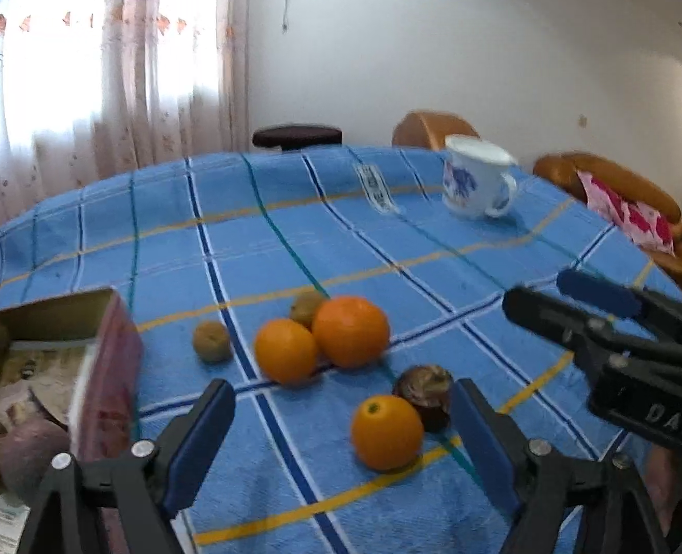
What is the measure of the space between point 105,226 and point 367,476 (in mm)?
372

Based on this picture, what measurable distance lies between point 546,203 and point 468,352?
1.069 ft

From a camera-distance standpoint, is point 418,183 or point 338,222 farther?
point 418,183

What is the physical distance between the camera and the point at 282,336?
169mm

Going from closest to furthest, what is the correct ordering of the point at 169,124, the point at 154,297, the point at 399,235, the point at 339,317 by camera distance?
the point at 339,317 → the point at 154,297 → the point at 399,235 → the point at 169,124

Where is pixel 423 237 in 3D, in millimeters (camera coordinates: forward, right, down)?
(336, 90, -44)

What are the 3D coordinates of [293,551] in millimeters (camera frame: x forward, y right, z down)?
(96, -21, 116)

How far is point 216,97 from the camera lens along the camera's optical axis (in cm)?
169.0

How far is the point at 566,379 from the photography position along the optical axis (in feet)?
0.572

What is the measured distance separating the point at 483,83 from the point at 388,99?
0.779m

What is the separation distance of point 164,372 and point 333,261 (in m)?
0.171

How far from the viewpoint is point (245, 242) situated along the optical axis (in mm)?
307

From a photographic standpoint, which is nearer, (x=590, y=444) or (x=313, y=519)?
(x=313, y=519)

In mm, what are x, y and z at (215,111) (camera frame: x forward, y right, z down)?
(1731, -802, -1078)

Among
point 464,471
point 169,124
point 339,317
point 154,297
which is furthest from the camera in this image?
point 169,124

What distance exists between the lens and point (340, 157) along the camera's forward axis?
414 mm

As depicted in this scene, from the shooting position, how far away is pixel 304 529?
106mm

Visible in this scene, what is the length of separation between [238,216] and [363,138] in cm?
223.2

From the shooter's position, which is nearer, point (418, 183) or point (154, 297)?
point (154, 297)

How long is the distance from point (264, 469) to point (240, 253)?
0.676 ft

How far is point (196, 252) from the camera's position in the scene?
0.947 ft

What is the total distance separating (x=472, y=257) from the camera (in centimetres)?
30.6

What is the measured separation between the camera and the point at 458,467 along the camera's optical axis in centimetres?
13.3
